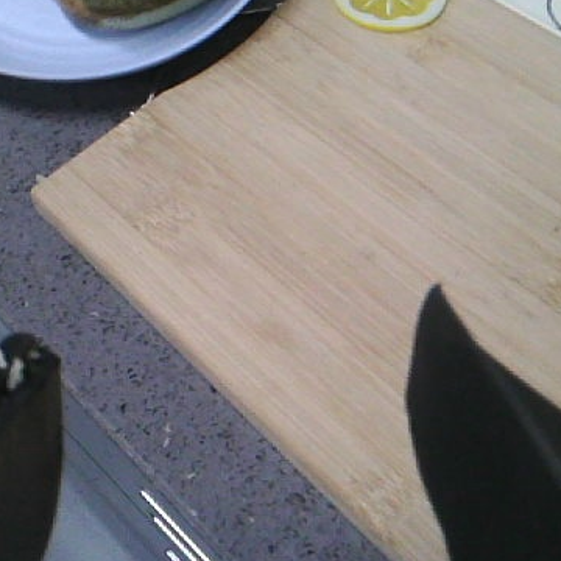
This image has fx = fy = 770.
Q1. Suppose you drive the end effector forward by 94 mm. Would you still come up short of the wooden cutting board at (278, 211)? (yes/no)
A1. Yes

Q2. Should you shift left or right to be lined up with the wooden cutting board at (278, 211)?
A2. Right

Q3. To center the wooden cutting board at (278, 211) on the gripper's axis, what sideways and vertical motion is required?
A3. Right by 23 mm; down by 57 mm

